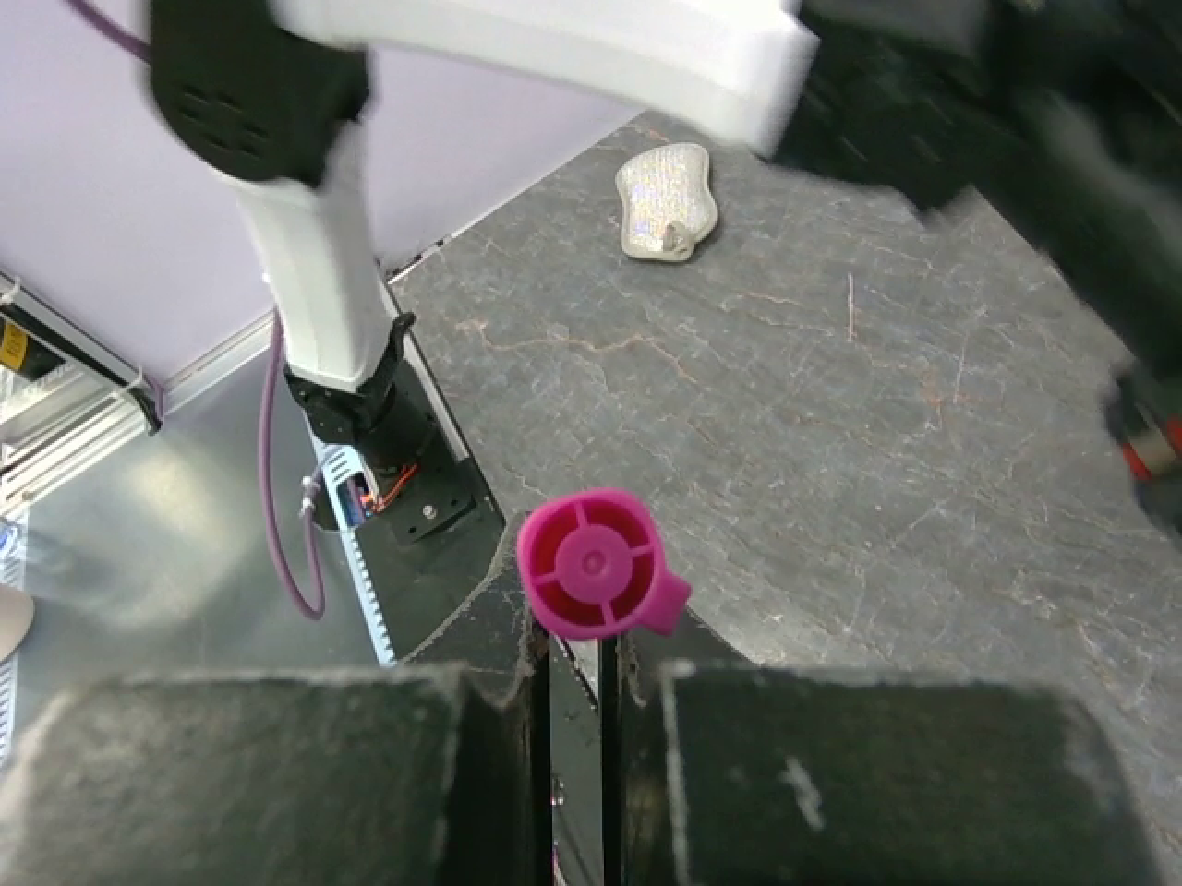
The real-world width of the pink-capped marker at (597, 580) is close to 1.8 cm.
